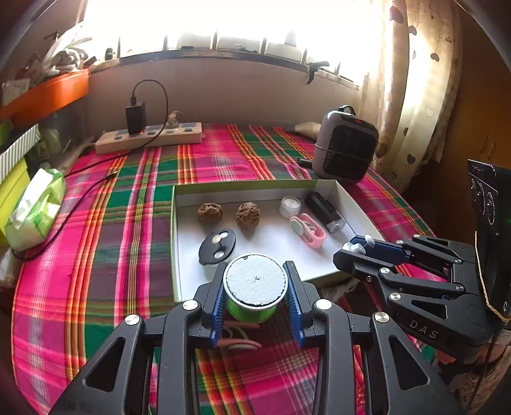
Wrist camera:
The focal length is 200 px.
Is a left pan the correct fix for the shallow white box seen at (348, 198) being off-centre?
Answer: No.
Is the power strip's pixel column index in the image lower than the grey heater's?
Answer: Yes.
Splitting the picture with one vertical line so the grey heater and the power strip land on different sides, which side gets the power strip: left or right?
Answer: Left.
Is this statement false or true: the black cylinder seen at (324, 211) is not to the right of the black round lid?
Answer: False.
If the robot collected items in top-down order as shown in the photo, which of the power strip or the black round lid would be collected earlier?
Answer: The power strip.
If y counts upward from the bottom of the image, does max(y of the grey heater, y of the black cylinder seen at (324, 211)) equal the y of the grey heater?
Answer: Yes.
